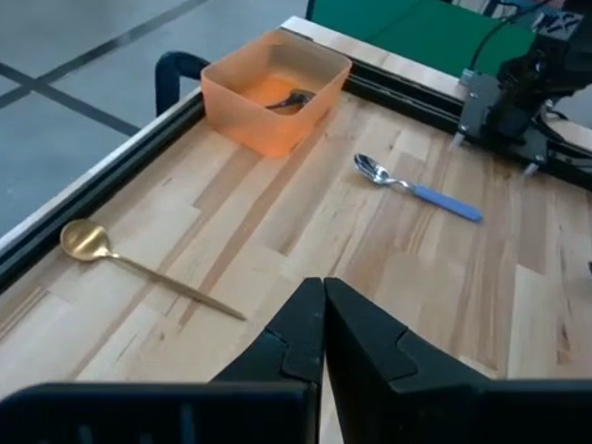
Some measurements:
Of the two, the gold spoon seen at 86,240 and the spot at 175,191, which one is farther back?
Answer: the spot at 175,191
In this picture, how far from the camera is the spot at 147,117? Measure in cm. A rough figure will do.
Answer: 189 centimeters
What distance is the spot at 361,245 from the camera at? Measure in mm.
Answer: 437 millimeters
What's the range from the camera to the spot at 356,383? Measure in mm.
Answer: 73 millimeters
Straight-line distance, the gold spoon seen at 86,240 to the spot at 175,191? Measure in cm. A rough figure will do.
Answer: 11 centimeters
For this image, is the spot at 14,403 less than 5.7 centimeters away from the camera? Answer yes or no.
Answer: yes
